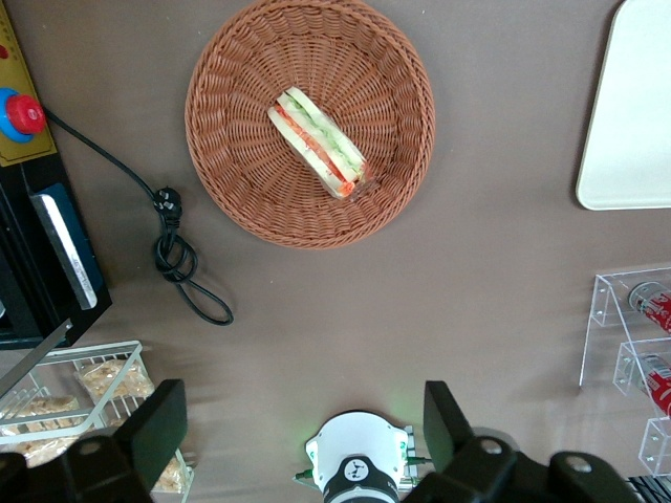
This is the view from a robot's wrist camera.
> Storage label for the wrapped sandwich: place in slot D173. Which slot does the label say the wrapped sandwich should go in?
The wrapped sandwich should go in slot D173.
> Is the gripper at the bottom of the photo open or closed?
The gripper is open, with its two dark fingers spread apart.
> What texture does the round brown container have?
A woven wicker texture
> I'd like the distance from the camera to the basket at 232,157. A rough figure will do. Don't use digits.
Fifty-three centimetres
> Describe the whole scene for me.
A robot gripper looks down on a grey-brown surface where a round wicker basket holds a wrapped sandwich. A white wire rack with packaged food and a black and yellow machine with a red button are on the left, with a coiled black cable nearby. On the right are a white tray and a clear rack holding red cans, and a white robot part is at the bottom.
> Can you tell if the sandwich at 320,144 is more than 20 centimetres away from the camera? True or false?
True
